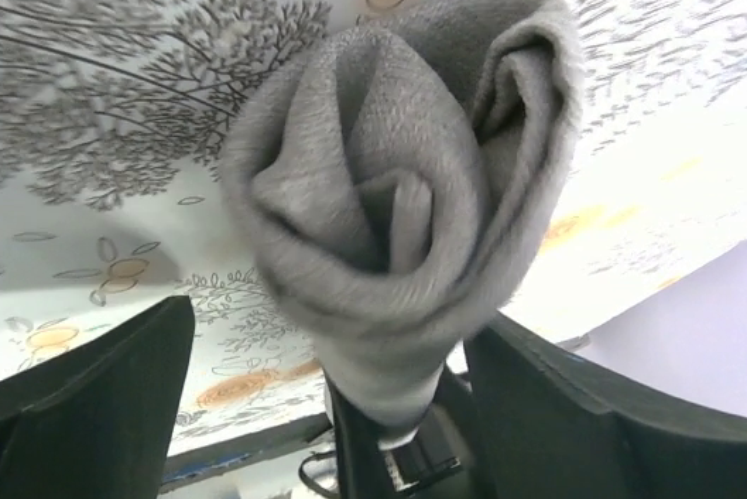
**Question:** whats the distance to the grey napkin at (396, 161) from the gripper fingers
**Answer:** approx. 6.6cm

